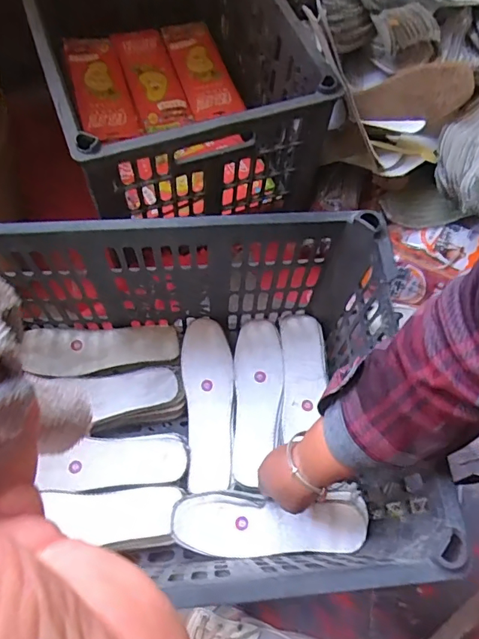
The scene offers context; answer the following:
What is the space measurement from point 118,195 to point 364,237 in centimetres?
31.9

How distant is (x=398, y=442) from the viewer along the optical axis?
1.158 ft

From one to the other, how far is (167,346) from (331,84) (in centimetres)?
40.5

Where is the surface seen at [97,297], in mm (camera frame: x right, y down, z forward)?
(-182, -29, 600)

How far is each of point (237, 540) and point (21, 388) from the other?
469 millimetres

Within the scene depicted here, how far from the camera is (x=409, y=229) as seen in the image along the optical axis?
2.343ft

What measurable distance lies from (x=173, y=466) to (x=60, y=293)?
260mm

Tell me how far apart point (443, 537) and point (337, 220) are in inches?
12.16

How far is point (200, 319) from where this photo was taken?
671 mm

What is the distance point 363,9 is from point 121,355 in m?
0.620

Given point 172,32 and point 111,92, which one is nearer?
point 111,92

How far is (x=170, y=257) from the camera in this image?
0.535m

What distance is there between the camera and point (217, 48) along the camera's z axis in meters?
0.942

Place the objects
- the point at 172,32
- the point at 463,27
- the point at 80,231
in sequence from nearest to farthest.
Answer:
the point at 80,231
the point at 463,27
the point at 172,32

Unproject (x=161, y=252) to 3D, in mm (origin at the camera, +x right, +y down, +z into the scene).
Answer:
(-87, -75, 525)

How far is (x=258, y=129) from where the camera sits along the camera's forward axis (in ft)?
1.905

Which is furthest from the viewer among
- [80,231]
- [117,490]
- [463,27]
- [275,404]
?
[463,27]

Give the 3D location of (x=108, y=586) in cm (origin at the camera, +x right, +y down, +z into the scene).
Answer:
(-3.2, 6.4, 11.3)

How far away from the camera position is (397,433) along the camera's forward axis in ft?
1.142

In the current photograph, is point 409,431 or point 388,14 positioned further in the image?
point 388,14

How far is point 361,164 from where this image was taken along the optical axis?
2.314 ft

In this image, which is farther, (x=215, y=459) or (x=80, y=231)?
(x=215, y=459)

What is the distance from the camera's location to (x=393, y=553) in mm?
418
